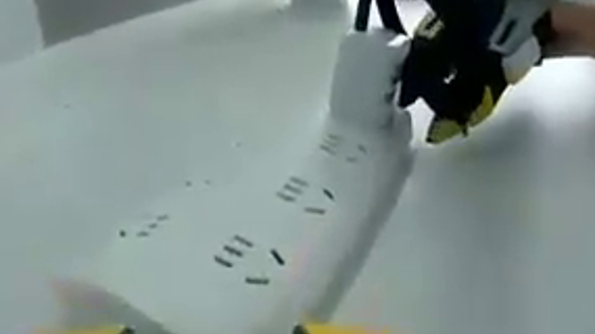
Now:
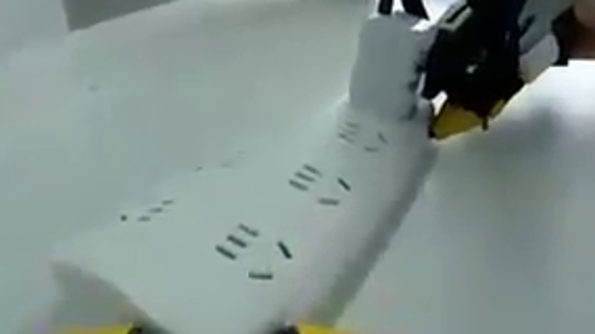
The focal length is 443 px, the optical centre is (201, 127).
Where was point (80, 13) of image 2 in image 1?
[54, 28]
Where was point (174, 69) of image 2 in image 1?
[146, 86]
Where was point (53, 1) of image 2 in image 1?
[28, 16]
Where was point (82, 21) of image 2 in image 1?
[57, 37]
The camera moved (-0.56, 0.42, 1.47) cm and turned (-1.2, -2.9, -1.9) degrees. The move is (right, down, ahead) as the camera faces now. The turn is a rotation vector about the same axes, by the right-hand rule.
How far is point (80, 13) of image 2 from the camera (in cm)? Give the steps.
Same point in image 1: (54, 28)
Lens distortion: too large to triangulate
Depth ≈ 369.1 cm
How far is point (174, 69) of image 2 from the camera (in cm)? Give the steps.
Same point in image 1: (146, 86)
Lens distortion: small
Without the rotation = (146, 86) rotated by (1.2, 2.9, 1.9) degrees = (170, 75)
Shift in y = 75 - 69 = 6 px, too small to triangulate
Depth ≈ 48.3 cm
